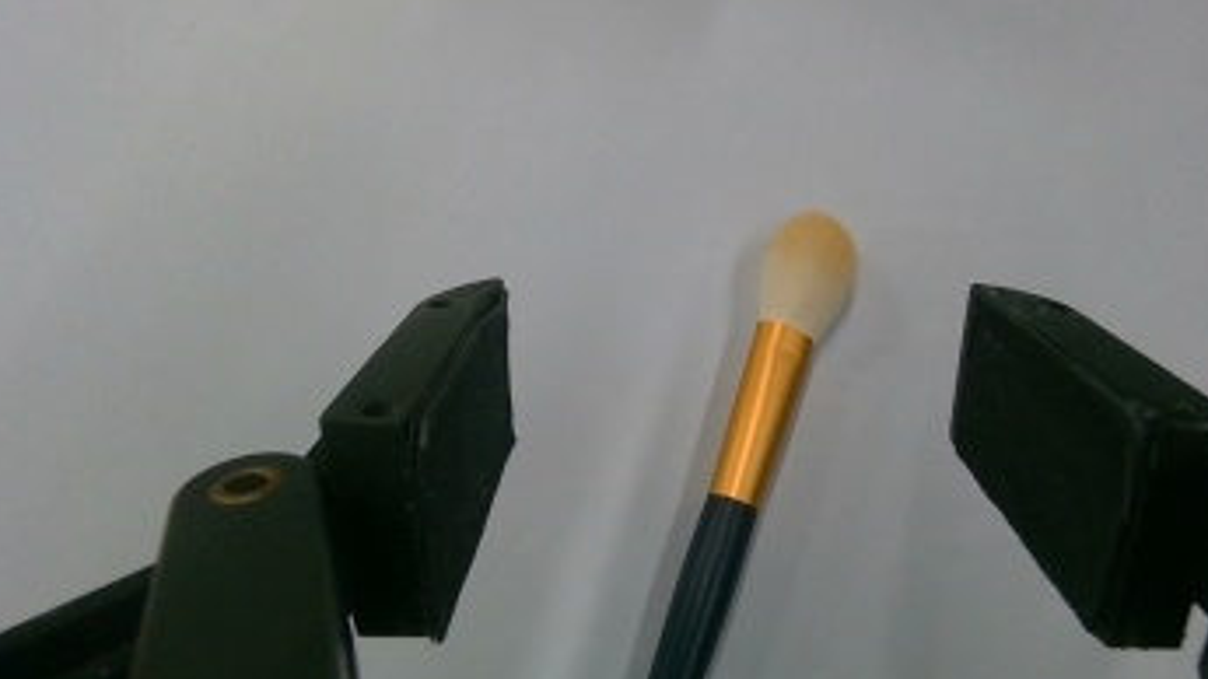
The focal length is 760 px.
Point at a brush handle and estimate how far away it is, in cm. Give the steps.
Pixel: (726, 516)
Endpoints: (665, 617), (718, 635)
Size in the image = sqrt((718 - 665)^2 + (635 - 617)^2) = 56 px
Actual size ≈ 1.2 cm
Depth = focal length * actual size / size in the image = 760 * 1.2 / 56 = 16.3 cm
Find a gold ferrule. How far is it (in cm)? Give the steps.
Pixel: (775, 376)
Endpoints: (738, 498), (788, 327)
Size in the image = sqrt((788 - 738)^2 + (498 - 327)^2) = 178 px
Actual size ≈ 4.5 cm
Depth = focal length * actual size / size in the image = 760 * 4.5 / 178 = 19.2 cm
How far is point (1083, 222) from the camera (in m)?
0.220
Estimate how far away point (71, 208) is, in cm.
21.6
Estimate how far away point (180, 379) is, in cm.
19.9
